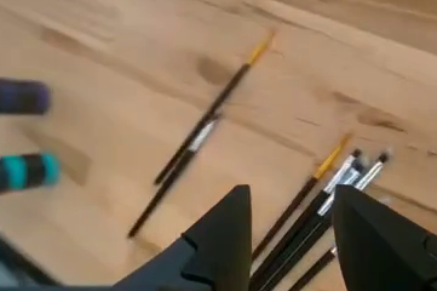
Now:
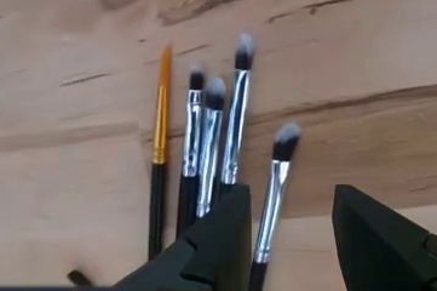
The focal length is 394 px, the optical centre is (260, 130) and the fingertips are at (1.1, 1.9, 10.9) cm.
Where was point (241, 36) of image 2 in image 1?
[389, 147]
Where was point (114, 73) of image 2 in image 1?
[321, 127]
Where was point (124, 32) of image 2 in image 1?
[337, 112]
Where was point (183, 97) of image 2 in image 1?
[345, 156]
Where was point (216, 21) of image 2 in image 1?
[382, 133]
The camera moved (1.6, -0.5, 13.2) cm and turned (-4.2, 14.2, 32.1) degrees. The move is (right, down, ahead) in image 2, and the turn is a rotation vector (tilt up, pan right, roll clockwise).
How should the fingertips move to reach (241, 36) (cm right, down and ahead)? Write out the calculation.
In image 1: (389, 147)
Lens distortion: small
With the camera's turn undone = (389, 147) rotated by (4.2, -14.2, -32.1) degrees = (274, 77)
Disparity in y = 77 − 36 = 41 px
Pixels from centre = 77 − 130 = -53 px
Depth = (focal length × move down − pixels from centre × move ahead) / disparity = (394 × (-0.5) − (-53) × 13.2) / 41 = (-197 − (-699.6)) / 41 = 502.6 / 41 = 12.3 cm
Right of the camera = (x − centre x) × depth / focal length = (241 − 260) × 12.3 / 394 = -0.6 cm
Down from the camera = (y − centre y) × depth / focal length = (36 − 130) × 12.3 / 394 = -2.9 cm
Offset = (right, down, depth) − fingertips = (-0.6, -2.9, 12.3) − (1.1, 1.9, 10.9) = (-1.7, -4.8, 1.4) cm
Between the fingers? no
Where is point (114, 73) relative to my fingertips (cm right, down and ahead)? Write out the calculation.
In image 1: (321, 127)
Lens distortion: small
With the camera's turn undone = (321, 127) rotated by (4.2, -14.2, -32.1) degrees = (209, 94)
Disparity in x = 209 − 114 = 95 px
Pixels from centre = 209 − 260 = -51 px
Depth = (focal length × move right − pixels from centre × move ahead) / disparity = (394 × 1.6 − (-51) × 13.2) / 95 = (630.4 − (-673.2)) / 95 = 1303.6 / 95 = 13.7 cm
Right of the camera = (x − centre x) × depth / focal length = (114 − 260) × 13.7 / 394 = -5.1 cm
Down from the camera = (y − centre y) × depth / focal length = (73 − 130) × 13.7 / 394 = -2.0 cm
Offset = (right, down, depth) − fingertips = (-5.1, -2.0, 13.7) − (1.1, 1.9, 10.9) = (-6.2, -3.9, 2.8) cm
Between the fingers? no
